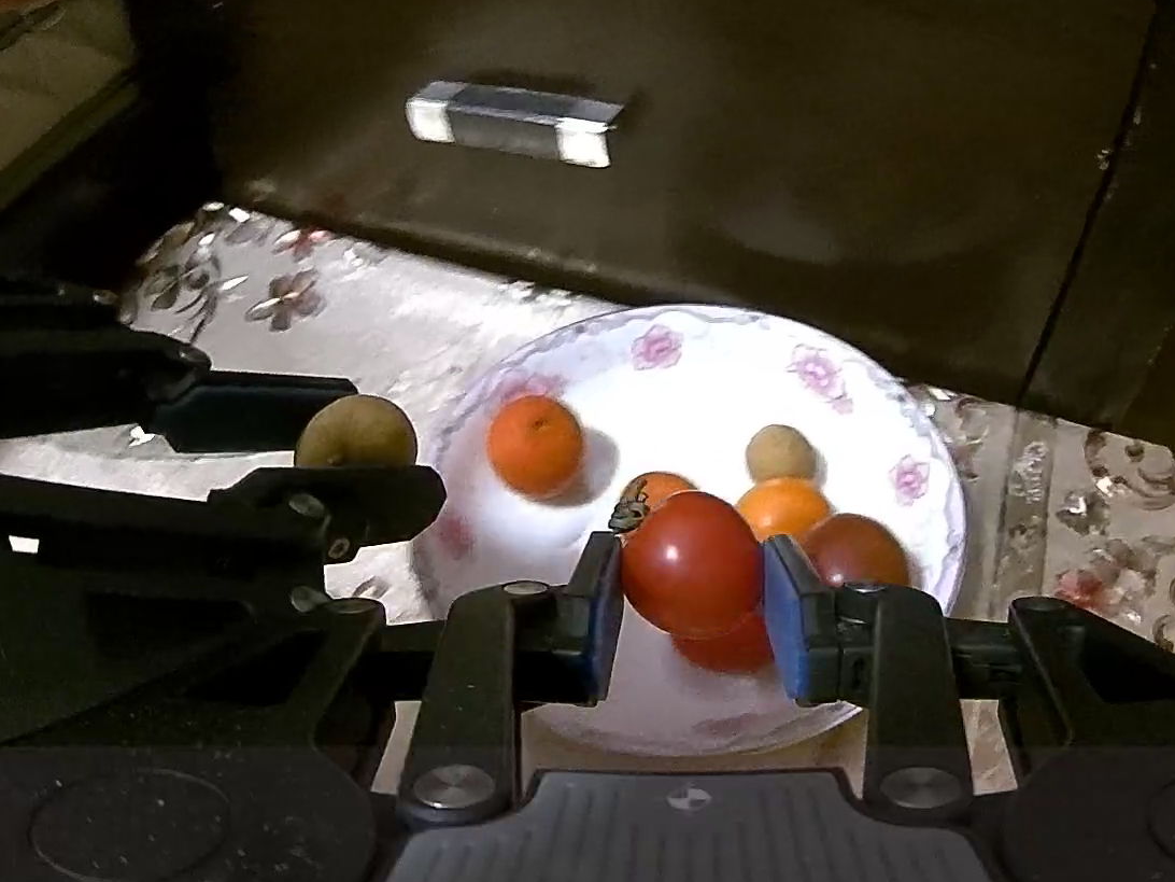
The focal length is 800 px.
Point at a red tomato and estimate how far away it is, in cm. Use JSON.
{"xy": [692, 562], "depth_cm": 12.6}
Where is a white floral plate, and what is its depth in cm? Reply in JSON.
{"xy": [720, 341], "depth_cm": 31.5}
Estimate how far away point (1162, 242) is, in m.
0.249
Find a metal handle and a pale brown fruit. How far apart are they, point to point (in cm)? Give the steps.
Metal handle: at (512, 126), depth ≈ 29.5 cm
Pale brown fruit: at (780, 455), depth ≈ 27.2 cm
Gap in the image plane ≈ 15.9 cm
Depth gap = 29.5 - 27.2 = 2.3 cm
Distance = √(gap in the image plane² + depth gap²) = √(15.9² + 2.3²) = 16.1 cm
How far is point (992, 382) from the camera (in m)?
0.321
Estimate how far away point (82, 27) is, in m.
0.324
